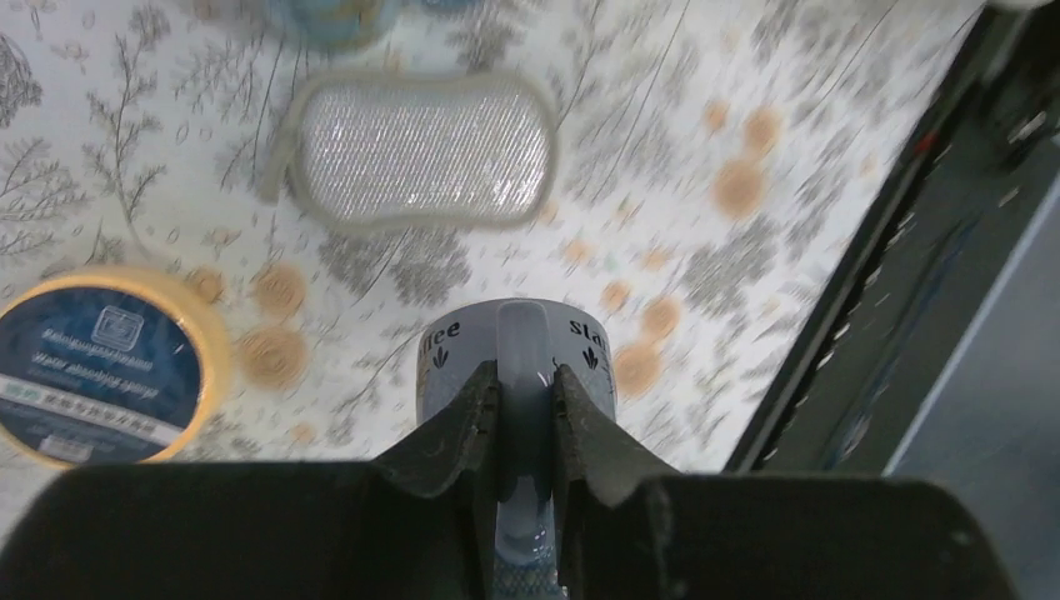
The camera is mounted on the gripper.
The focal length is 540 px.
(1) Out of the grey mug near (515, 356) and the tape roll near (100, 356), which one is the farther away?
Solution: tape roll
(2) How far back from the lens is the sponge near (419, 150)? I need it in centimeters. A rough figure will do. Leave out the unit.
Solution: 30
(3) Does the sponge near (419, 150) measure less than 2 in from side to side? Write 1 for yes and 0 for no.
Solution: 0
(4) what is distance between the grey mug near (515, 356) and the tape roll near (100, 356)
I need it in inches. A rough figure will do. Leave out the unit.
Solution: 10
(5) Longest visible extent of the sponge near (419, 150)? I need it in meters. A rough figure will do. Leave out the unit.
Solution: 0.16
